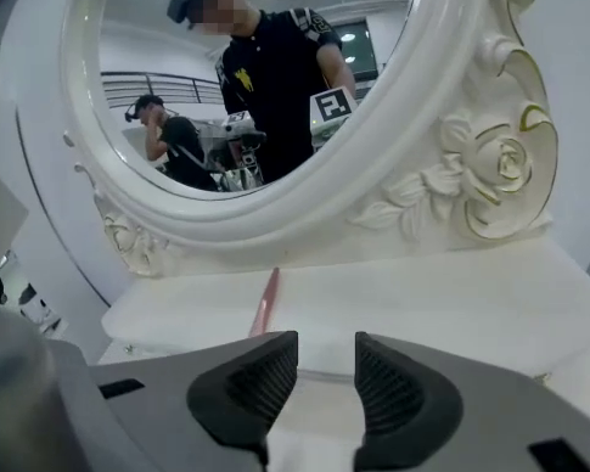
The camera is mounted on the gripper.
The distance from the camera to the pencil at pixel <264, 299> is 187 mm.
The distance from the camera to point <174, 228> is 217 mm.
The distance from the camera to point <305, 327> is 151 mm.
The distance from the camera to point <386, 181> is 142 mm.
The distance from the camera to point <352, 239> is 186 mm.
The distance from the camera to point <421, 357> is 62 mm.
